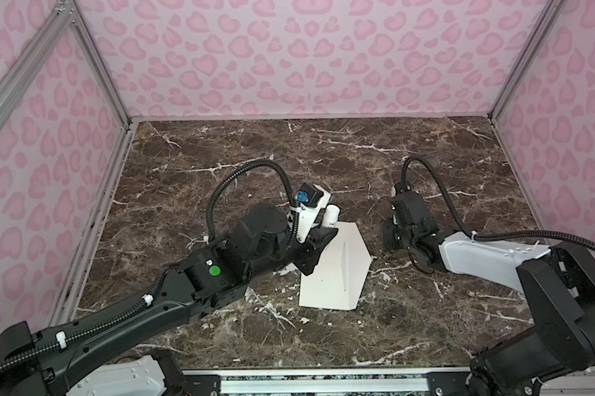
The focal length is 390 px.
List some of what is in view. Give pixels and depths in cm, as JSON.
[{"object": "white glue stick", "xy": [332, 214], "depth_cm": 69.0}, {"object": "cream white envelope", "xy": [337, 279], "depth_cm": 89.5}, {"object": "metal base rail", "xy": [382, 394], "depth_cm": 76.0}]
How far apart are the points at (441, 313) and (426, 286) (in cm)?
6.3
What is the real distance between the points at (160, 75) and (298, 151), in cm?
46.3
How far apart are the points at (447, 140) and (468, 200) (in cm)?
21.6
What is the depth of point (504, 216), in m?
1.003
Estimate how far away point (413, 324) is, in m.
0.834
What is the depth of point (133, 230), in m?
0.986
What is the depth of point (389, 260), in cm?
92.8
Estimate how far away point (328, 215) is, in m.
0.694
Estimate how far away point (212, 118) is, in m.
1.252
